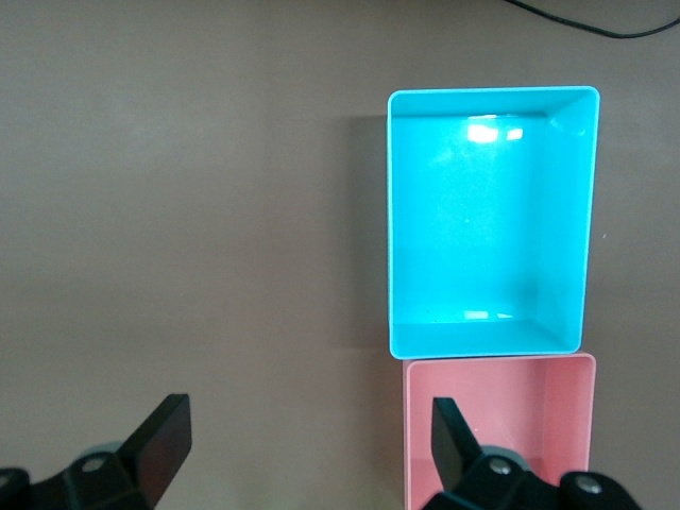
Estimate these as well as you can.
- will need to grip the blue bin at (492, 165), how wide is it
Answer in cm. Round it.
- 25 centimetres
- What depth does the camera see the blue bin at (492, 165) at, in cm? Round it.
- 57 centimetres
